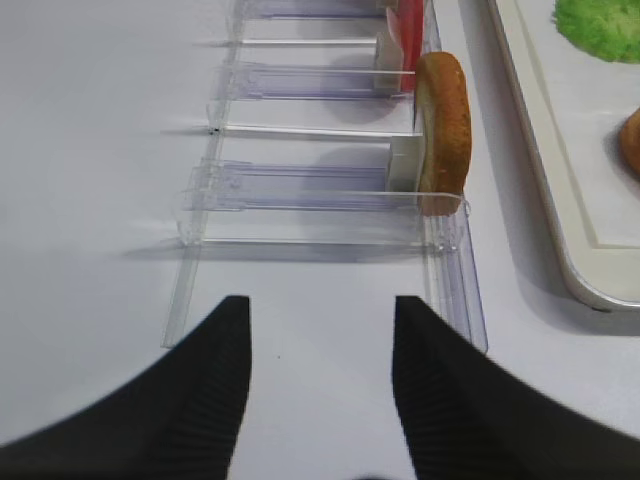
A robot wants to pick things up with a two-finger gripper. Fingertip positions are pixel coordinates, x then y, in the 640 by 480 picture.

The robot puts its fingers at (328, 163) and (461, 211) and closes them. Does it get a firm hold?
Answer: No

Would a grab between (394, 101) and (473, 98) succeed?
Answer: Yes

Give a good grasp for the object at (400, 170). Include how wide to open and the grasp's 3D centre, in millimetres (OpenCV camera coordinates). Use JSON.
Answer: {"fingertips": [[405, 126], [473, 120]], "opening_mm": 40, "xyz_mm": [69, -55, 287]}

